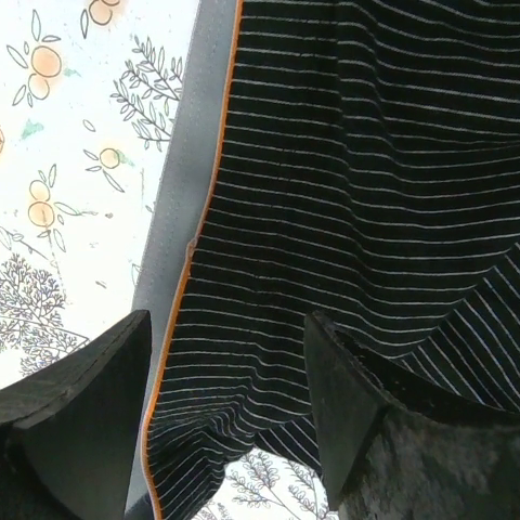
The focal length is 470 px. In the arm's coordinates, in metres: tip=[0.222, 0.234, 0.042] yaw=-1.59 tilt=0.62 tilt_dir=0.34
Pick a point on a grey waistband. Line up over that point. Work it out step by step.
Grey waistband: pixel (182, 217)
Where the gripper would land: (242, 293)
Error right in the picture ≈ -0.025 m
Error up in the picture ≈ 0.026 m
Picture right, in the arm's axes = (cos(yaw), sin(yaw)) = (cos(-1.59), sin(-1.59)) = (-0.019, -1.000)
Picture up, in the arm's axes = (-sin(yaw), cos(yaw)) = (1.000, -0.019)
Move = error right × picture right + error up × picture up = -0.025 × (-0.019, -1.000) + 0.026 × (1.000, -0.019) = (0.026, 0.025) m
Goal = tip + move = (0.222, 0.234) + (0.026, 0.025) = (0.248, 0.259) m
Length of the move = √(0.026² + 0.025²) = 0.036 m
Lined up before moving (within 0.02 m)? 0.036 ≥ 0.02, so no
